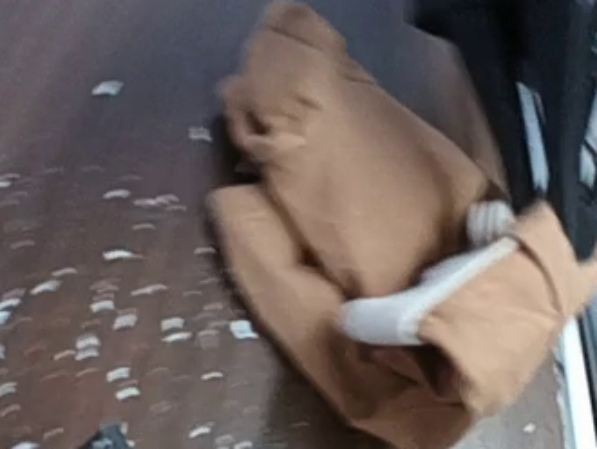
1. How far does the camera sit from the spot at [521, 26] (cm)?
Close to 17.2 centimetres.
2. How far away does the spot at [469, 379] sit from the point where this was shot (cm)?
It's about 13.1 centimetres away.
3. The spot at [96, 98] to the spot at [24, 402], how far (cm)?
Around 12.0 centimetres.
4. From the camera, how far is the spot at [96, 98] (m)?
0.225 metres, roughly.
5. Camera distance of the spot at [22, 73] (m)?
I'd estimate 0.223 metres.
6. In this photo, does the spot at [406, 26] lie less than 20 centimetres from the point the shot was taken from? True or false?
false
